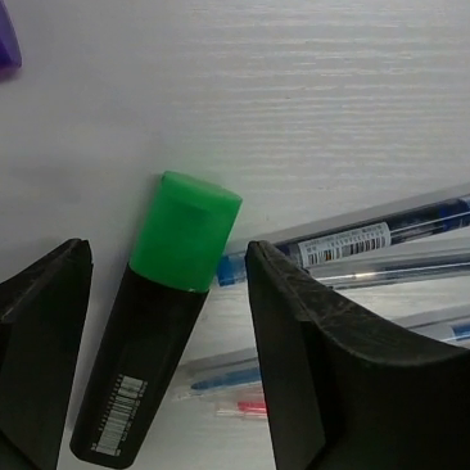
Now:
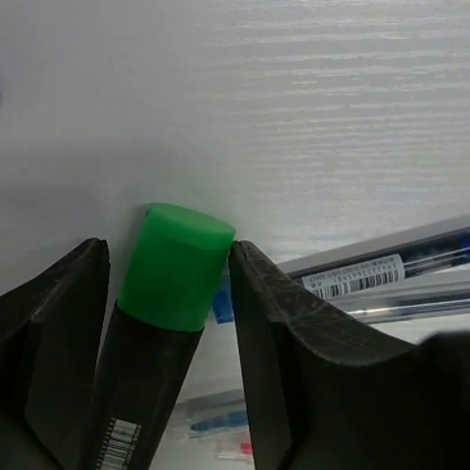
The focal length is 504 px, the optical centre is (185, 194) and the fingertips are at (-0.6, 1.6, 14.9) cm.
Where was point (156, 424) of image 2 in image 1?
[160, 382]
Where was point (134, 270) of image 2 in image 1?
[147, 231]
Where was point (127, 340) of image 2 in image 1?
[137, 299]
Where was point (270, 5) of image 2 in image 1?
out of view
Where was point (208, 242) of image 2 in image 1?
[217, 207]
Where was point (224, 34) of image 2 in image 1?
[231, 16]
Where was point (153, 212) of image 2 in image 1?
[167, 178]
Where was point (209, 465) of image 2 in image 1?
[207, 422]
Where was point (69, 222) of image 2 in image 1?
[84, 192]
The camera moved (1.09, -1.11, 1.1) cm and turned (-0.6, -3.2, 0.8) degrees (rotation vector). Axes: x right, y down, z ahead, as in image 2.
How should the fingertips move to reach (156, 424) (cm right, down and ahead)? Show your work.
In image 1: (160, 382)
Lens distortion: small
Corrected for the turn = (160, 382) rotated by (0.6, 3.2, -0.8) degrees = (191, 376)
Disparity in y = 376 - 424 = -48 px
Pixels from centre = 376 - 194 = 182 px
Depth = (focal length * move down - pixels from centre * move ahead) / disparity = (504 * (-1.11) - 182 * 1.1) / (-48) = (-559.44 - 200.2) / (-48) = -759.64 / (-48) = 15.8 cm
Right of the camera = (x - centre x) * depth / focal length = (156 - 185) * 15.8 / 504 = -0.9 cm
Down from the camera = (y - centre y) * depth / focal length = (424 - 194) * 15.8 / 504 = 7.2 cm
From the fingertips = (right, down, depth) - fingertips = (-0.9, 7.2, 15.8) - (-0.6, 1.6, 14.9) = (-0.3, 5.6, 0.9) cm
Between the fingers? no
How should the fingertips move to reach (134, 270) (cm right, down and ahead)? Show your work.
In image 1: (147, 231)
Lens distortion: small
Corrected for the turn = (147, 231) rotated by (0.6, 3.2, -0.8) degrees = (176, 226)
Disparity in y = 226 - 270 = -44 px
Pixels from centre = 226 - 194 = 32 px
Depth = (focal length * move down - pixels from centre * move ahead) / disparity = (504 * (-1.11) - 32 * 1.1) / (-44) = (-559.44 - 35.2) / (-44) = -594.64 / (-44) = 13.5 cm
Right of the camera = (x - centre x) * depth / focal length = (134 - 185) * 13.5 / 504 = -1.4 cm
Down from the camera = (y - centre y) * depth / focal length = (270 - 194) * 13.5 / 504 = 2.0 cm
From the fingertips = (right, down, depth) - fingertips = (-1.4, 2.0, 13.5) - (-0.6, 1.6, 14.9) = (-0.8, 0.4, -1.4) cm
Between the fingers? yes
